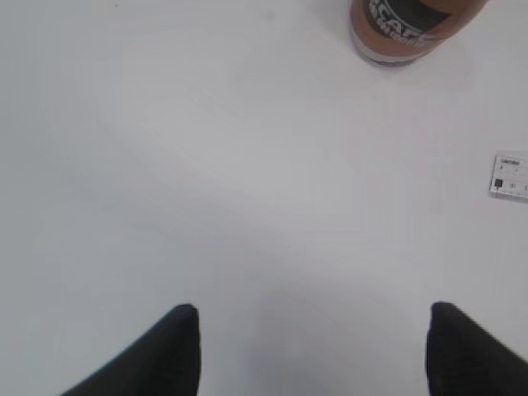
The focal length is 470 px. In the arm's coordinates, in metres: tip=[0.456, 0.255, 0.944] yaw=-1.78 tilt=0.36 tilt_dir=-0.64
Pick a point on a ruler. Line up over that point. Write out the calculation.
Ruler: at (520, 179)
Spot straight below the gripper: (267, 251)
Gap right in the image ≈ 0.171 m
Gap up in the image ≈ 0.048 m
Image right, in the arm's axes = (cos(yaw), sin(yaw)) = (cos(-1.78), sin(-1.78)) = (-0.208, -0.978)
Image up, in the arm's axes = (-sin(yaw), cos(yaw)) = (0.978, -0.208)
Move = gap right · image right + gap up · image up = 0.171 · (-0.208, -0.978) + 0.048 · (0.978, -0.208) = (0.011, -0.177) m
Goal = tip + move = (0.456, 0.255) + (0.011, -0.177) = (0.467, 0.078) m
Length of the move = √(0.011² + (-0.177)²) = 0.177 m
Lined up before moving (within 0.02 m)? 0.177 ≥ 0.02, so no
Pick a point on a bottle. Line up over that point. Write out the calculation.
Bottle: at (395, 33)
Spot straight below the gripper: (267, 251)
Gap right in the image ≈ 0.062 m
Gap up in the image ≈ 0.119 m
Image right, in the arm's axes = (cos(yaw), sin(yaw)) = (cos(-1.78), sin(-1.78)) = (-0.208, -0.978)
Image up, in the arm's axes = (-sin(yaw), cos(yaw)) = (0.978, -0.208)
Move = gap right · image right + gap up · image up = 0.062 · (-0.208, -0.978) + 0.119 · (0.978, -0.208) = (0.103, -0.085) m
Goal = tip + move = (0.456, 0.255) + (0.103, -0.085) = (0.559, 0.170) m
Length of the move = √(0.103² + (-0.085)²) = 0.134 m
Lined up before moving (within 0.02 m)? 0.134 ≥ 0.02, so no
